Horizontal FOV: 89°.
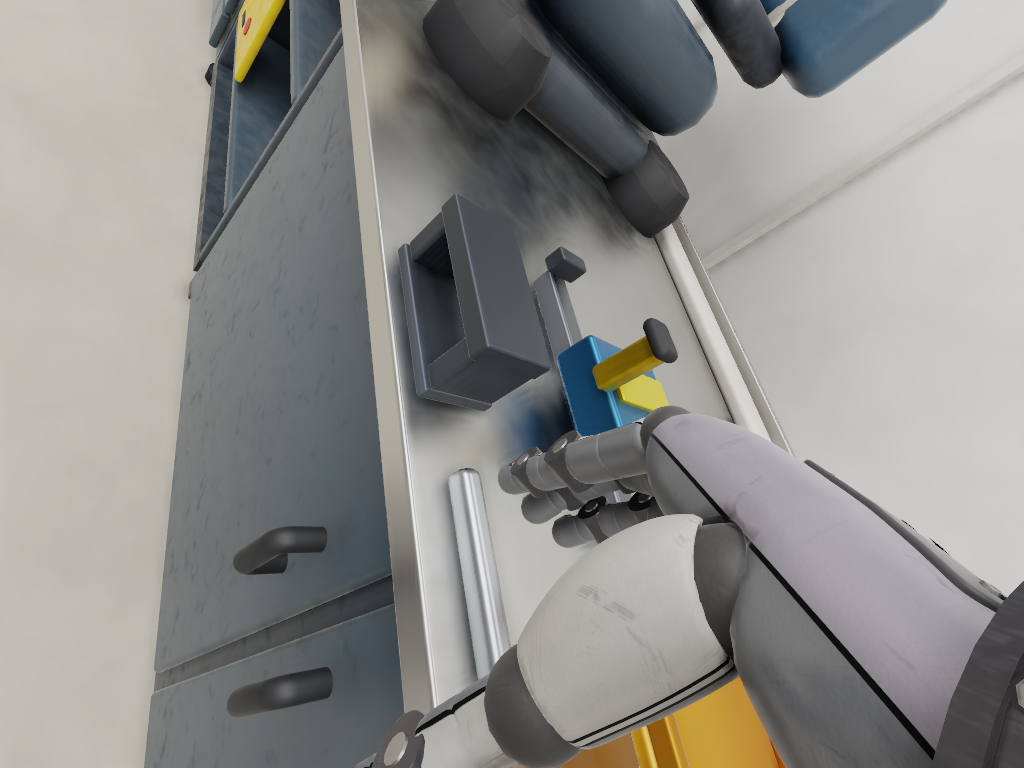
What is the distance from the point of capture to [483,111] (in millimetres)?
737

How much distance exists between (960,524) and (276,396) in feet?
5.068

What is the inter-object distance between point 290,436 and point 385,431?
0.324 m

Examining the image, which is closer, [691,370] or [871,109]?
[691,370]

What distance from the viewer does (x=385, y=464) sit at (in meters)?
0.364

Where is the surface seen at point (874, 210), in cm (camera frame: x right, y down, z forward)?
(106.5, -51.0, 153.0)

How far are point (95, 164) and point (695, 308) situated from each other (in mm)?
1433

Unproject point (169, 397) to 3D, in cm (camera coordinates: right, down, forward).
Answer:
(-74.6, 2.9, 113.3)

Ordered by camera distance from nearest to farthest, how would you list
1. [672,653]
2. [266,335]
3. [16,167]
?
[672,653], [266,335], [16,167]

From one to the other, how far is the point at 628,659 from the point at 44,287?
1.399 metres

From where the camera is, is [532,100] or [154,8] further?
[154,8]

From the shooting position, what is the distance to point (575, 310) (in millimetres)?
652

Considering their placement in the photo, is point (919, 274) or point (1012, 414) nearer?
point (1012, 414)

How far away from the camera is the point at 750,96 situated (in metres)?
1.883

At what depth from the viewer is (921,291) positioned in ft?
4.627

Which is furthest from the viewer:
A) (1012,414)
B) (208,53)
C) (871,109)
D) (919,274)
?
(208,53)

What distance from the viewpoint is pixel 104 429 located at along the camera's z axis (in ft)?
3.345

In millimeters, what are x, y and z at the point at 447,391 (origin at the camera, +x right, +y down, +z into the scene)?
(-47, 6, 383)

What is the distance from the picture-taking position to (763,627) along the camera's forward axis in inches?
2.47

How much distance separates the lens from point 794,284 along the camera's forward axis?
1643 millimetres

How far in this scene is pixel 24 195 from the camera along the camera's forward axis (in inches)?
43.70

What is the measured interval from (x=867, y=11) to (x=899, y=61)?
97.7cm

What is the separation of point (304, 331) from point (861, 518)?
0.689 meters
